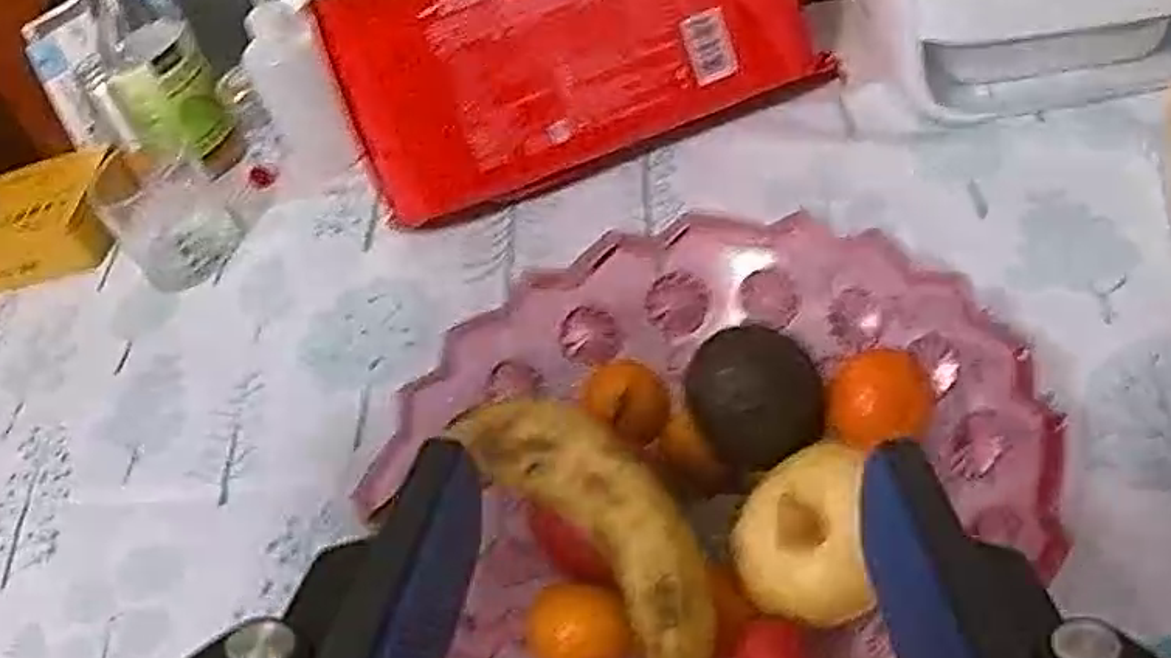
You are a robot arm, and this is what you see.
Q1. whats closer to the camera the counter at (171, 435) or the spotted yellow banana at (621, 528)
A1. It looks like the spotted yellow banana is nearer.

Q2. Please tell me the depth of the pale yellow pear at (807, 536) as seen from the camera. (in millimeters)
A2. Approximately 332 millimeters.

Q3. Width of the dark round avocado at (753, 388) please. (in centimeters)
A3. It's about 5.4 centimeters across.

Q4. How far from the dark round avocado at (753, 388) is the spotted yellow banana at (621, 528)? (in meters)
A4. Around 0.078 meters.

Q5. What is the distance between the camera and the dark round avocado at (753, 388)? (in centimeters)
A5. Roughly 35.9 centimeters from the viewpoint.

